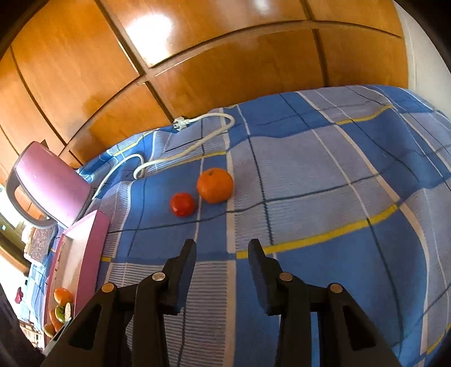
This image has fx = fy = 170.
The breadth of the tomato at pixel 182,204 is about 0.03 m.
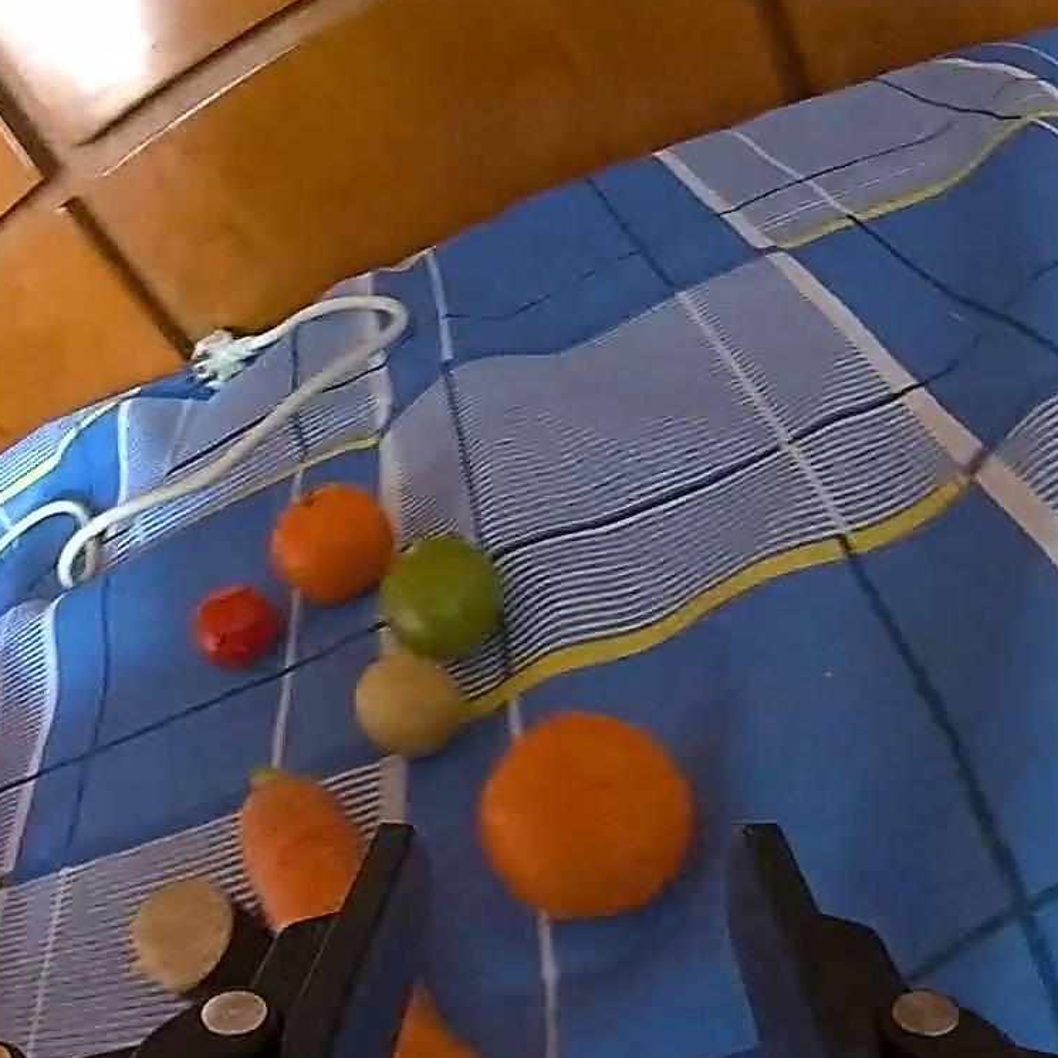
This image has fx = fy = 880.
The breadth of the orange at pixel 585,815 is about 0.04 m.
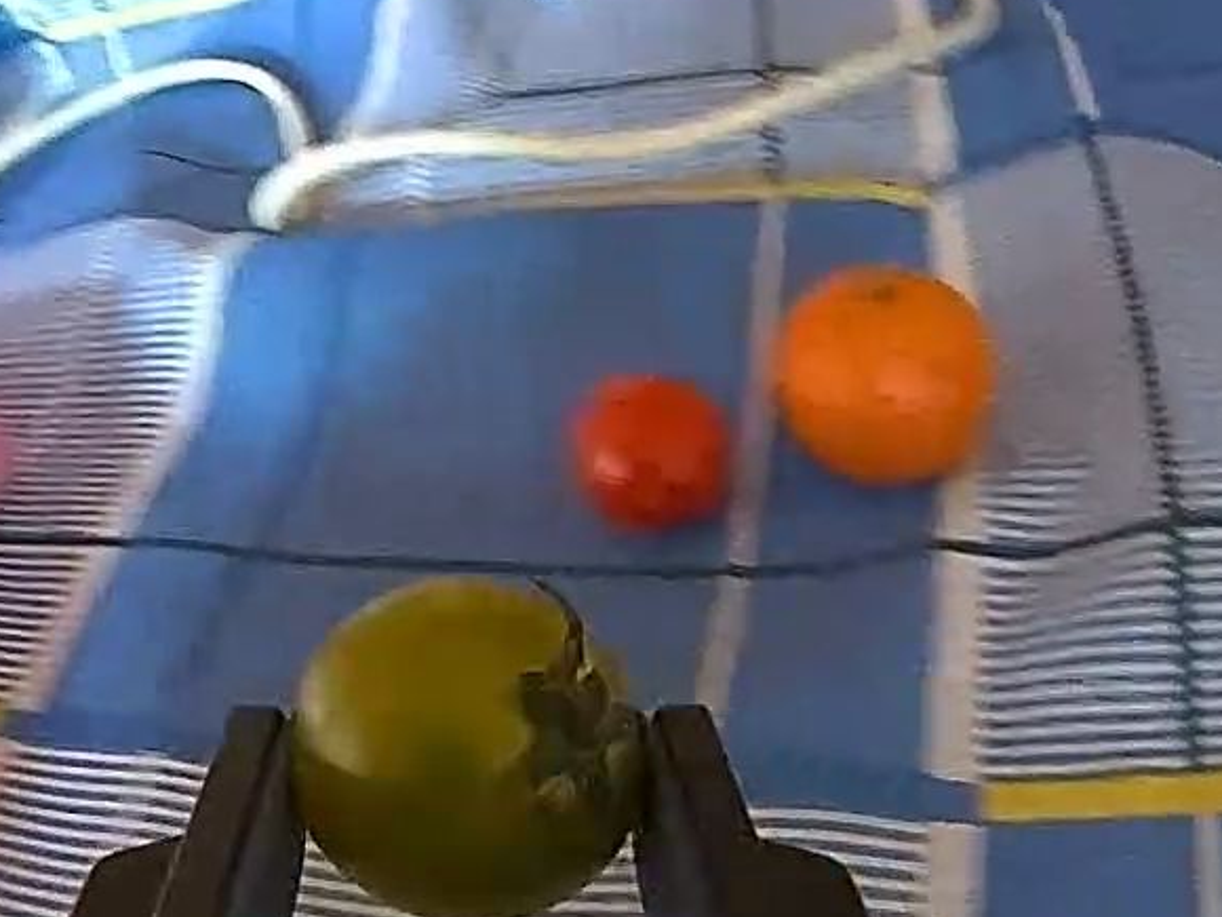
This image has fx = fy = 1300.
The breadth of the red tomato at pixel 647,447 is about 0.03 m.
